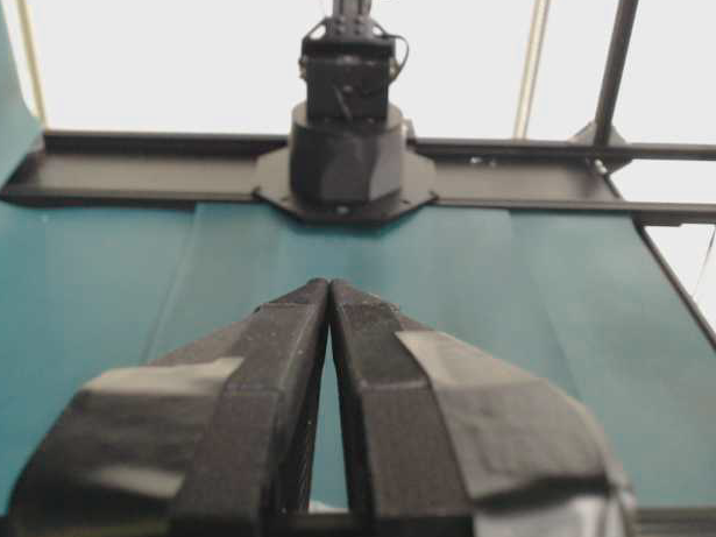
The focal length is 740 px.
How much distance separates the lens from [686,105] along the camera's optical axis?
1059 mm

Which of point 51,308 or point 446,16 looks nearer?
point 51,308

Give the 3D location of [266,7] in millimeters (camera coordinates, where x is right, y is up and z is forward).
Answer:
(-137, 388, 1097)

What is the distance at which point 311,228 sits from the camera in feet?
2.528

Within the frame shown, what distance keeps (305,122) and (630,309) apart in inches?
14.04

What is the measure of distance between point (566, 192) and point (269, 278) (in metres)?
0.360

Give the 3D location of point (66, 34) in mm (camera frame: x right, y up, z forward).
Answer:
(-454, 365, 1142)

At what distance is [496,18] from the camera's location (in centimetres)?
109.0

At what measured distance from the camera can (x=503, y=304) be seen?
2.176 ft

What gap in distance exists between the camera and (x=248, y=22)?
111.0 centimetres

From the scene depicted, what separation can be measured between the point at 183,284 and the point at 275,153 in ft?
0.913

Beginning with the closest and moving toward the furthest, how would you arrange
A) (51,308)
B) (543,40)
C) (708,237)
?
(51,308) → (708,237) → (543,40)

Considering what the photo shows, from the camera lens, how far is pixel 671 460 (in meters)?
0.508

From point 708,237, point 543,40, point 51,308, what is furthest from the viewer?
point 543,40

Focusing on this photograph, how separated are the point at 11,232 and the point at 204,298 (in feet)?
0.835

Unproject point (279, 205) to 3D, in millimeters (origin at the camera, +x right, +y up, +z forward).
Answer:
(-82, 66, 781)

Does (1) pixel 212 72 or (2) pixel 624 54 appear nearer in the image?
(2) pixel 624 54

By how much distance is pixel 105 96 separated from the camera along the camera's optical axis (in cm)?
119.1

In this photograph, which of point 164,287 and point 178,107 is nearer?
point 164,287

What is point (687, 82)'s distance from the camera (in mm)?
1046

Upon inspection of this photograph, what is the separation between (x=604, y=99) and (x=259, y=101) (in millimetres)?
548

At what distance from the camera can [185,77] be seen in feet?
3.819

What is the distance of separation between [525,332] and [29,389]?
0.398 metres
